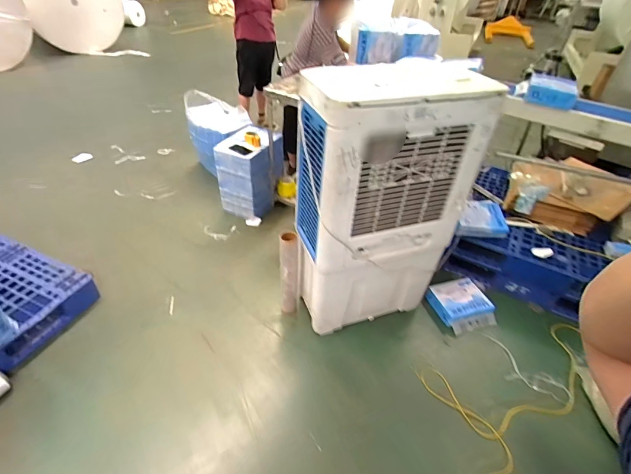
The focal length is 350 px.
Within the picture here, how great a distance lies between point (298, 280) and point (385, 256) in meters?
0.480

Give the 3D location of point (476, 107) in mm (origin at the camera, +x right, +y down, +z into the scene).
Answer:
(553, -444, 1194)

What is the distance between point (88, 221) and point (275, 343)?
163.8cm

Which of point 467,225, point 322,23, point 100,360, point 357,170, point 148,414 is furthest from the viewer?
point 322,23

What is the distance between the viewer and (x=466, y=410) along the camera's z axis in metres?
1.545

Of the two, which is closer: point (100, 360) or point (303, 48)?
point (100, 360)

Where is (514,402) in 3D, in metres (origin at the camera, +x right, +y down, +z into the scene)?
(0.928, 0.770, 1.626)

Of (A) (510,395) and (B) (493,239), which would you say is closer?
(A) (510,395)

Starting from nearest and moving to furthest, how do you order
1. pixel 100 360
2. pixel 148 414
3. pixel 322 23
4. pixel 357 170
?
pixel 357 170 < pixel 148 414 < pixel 100 360 < pixel 322 23

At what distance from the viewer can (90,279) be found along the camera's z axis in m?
1.802

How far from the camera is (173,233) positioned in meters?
2.220

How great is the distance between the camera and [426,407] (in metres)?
1.562

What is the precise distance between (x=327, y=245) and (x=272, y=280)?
711mm

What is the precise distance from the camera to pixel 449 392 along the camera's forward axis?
158.1 cm

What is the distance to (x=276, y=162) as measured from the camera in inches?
95.49

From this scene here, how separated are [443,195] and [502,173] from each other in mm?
1261

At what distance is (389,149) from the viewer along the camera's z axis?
1176mm

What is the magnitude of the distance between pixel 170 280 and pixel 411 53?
2.082 meters

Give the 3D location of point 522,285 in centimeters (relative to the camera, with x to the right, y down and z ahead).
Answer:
(117.7, 27.4, 198.0)

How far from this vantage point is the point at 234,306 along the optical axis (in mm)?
1865

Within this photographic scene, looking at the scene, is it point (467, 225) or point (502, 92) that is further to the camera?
point (467, 225)

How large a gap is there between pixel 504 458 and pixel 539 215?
1.425 meters

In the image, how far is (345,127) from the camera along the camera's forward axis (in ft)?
3.499
